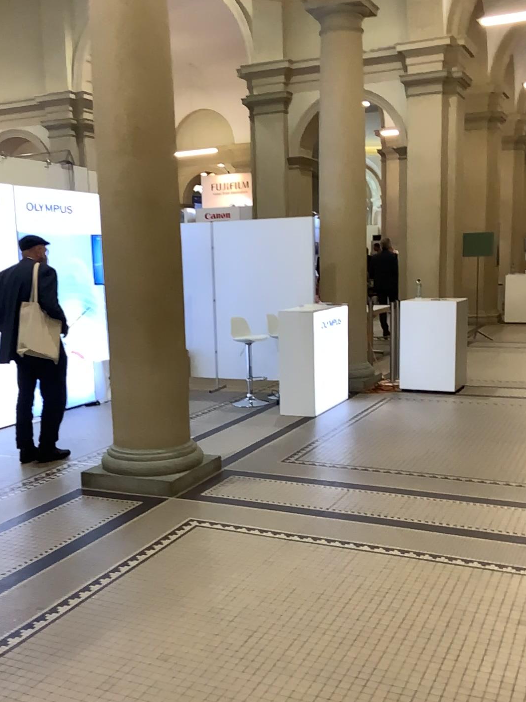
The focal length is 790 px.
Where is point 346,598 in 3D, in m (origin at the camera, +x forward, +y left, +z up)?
(3.53, -0.37, -1.11)

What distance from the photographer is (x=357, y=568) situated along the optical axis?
386 centimetres

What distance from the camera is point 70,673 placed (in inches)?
115

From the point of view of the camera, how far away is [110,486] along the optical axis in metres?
4.92

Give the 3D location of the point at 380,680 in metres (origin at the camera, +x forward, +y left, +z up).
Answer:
(2.83, -0.42, -1.19)

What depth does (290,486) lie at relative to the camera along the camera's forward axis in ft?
16.3

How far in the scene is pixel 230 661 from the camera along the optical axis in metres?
2.98

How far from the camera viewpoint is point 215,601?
11.5 feet

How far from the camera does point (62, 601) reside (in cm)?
354

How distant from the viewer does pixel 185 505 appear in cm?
478

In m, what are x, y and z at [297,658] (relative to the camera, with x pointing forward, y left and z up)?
(3.00, -0.13, -1.18)

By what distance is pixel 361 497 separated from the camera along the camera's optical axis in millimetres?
4754
